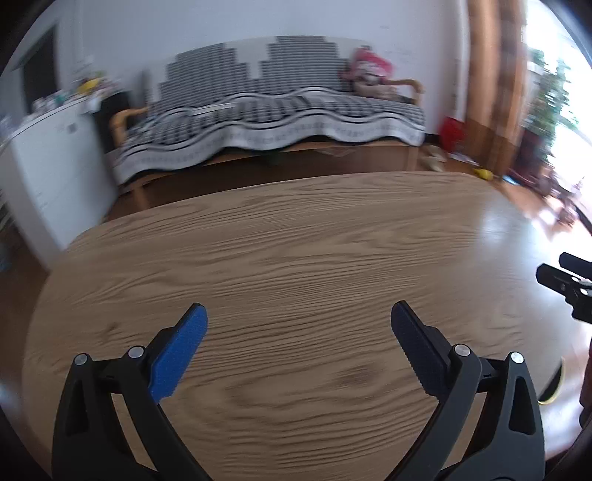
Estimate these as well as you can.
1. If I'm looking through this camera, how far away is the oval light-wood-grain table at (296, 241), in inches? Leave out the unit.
13.1
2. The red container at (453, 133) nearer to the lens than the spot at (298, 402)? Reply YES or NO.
NO.
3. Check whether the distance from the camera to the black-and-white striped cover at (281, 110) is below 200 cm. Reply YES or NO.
YES.
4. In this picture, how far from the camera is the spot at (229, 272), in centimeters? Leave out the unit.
29.3
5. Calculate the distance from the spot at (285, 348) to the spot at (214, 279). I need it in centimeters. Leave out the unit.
13.3
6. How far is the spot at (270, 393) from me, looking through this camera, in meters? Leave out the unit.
0.183
